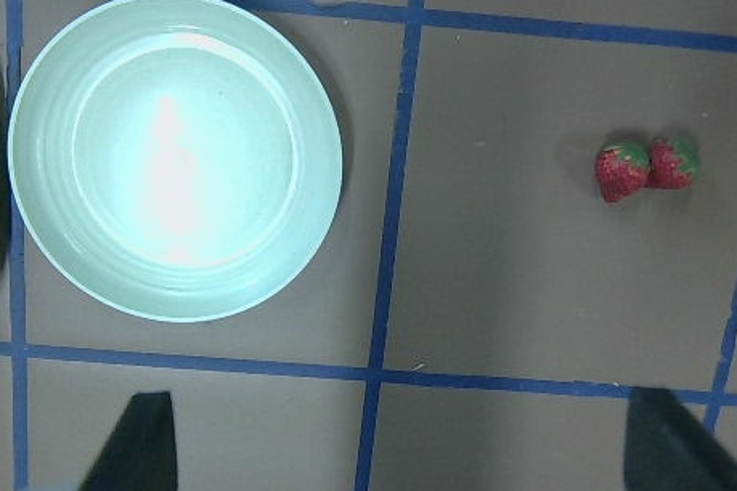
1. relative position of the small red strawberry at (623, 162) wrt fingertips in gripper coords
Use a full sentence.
From the current fingertip position, the small red strawberry at (623, 162) is reached by moving 14.9 cm to the right, 1.4 cm up and 30.5 cm forward.
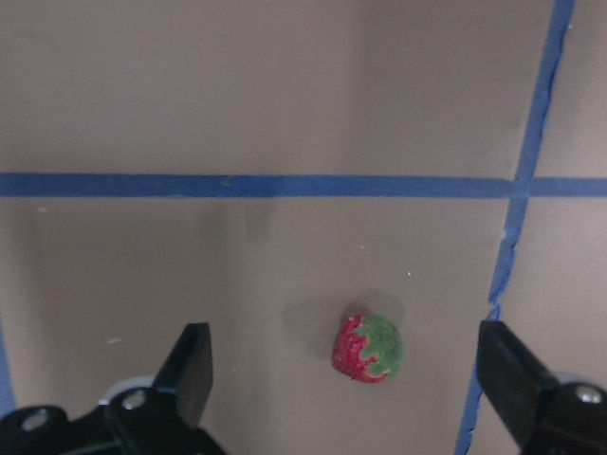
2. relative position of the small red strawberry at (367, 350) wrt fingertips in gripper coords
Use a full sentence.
From the current fingertip position, the small red strawberry at (367, 350) is reached by moving 1.2 cm to the right, 2.2 cm down and 3.1 cm forward.
